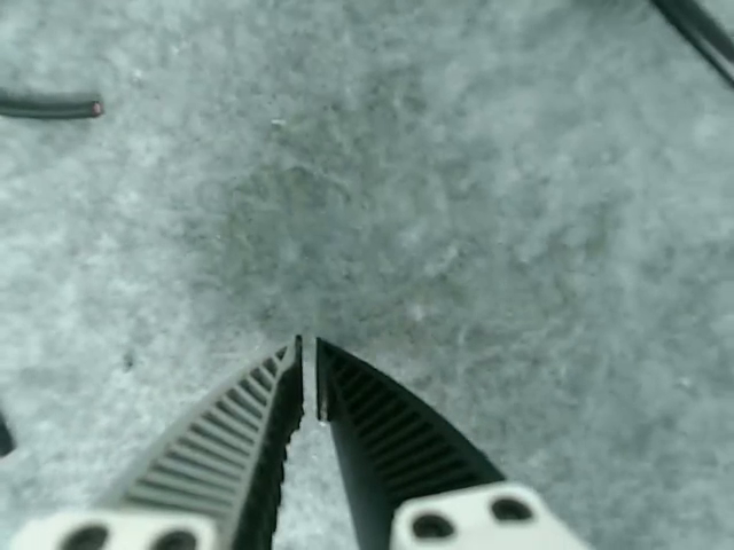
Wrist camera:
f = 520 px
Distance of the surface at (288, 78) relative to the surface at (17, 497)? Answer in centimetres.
approx 11.6 centimetres

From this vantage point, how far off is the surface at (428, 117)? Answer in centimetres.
The surface at (428, 117) sits about 9.7 centimetres away.

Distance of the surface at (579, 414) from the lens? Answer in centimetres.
Estimated at 10.9 centimetres.

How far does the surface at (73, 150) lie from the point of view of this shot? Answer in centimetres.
About 10.3 centimetres from the camera.

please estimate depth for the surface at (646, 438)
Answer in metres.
Around 0.109 metres.

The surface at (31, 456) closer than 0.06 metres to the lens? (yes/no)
No.

